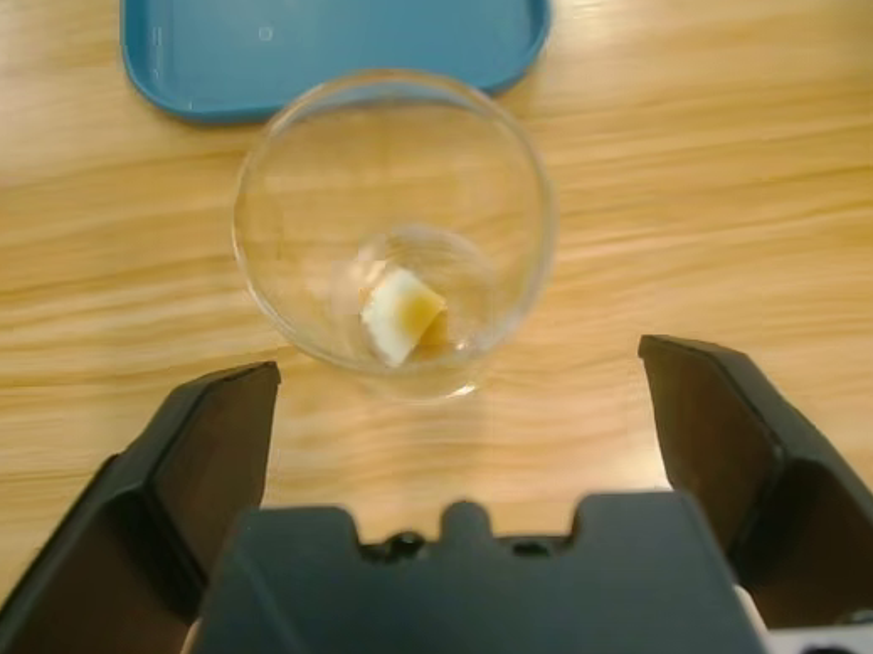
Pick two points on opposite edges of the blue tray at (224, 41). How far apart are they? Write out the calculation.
Actual span ≈ 16.9 cm
Opposite edges: (121, 43), (542, 43)
Span in pixels = 542 - 121 = 421 px
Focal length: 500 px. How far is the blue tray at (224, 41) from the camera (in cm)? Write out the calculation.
Distance from the camera = focal length · actual span / span in pixels = 500 · 16.9 / 421 = 20.1 cm
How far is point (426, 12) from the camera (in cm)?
20.8
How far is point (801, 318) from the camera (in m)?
0.197
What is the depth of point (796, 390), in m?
0.193
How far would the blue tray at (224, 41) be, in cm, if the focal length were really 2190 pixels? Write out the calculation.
Distance from the camera = focal length · actual span / span in pixels = 2190 · 16.9 / 421 = 87.9 cm
